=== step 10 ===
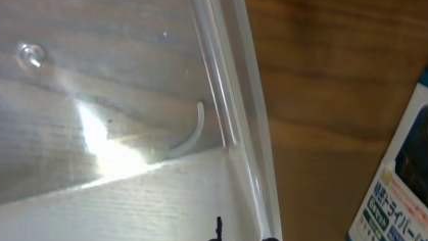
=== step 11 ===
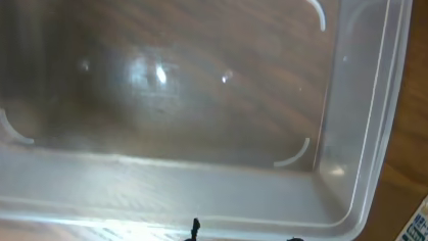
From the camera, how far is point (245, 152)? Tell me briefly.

Maybe 29.2 cm.

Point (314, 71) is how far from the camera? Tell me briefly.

Its depth is about 27.5 cm.

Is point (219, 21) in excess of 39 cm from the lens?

No.

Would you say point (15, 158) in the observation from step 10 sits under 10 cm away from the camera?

No.

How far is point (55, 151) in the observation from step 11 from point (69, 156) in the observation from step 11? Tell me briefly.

Best guess: 1.3 cm.

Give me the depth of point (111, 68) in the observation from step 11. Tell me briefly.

Estimated at 29.2 cm.

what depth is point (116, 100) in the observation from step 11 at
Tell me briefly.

Estimated at 29.6 cm.

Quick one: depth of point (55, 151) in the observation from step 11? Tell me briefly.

I'd say 30.9 cm.

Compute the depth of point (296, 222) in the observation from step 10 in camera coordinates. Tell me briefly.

Its depth is about 22.7 cm.

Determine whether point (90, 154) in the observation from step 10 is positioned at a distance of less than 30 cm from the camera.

Yes.

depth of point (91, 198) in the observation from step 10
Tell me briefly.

I'd estimate 21.4 cm.

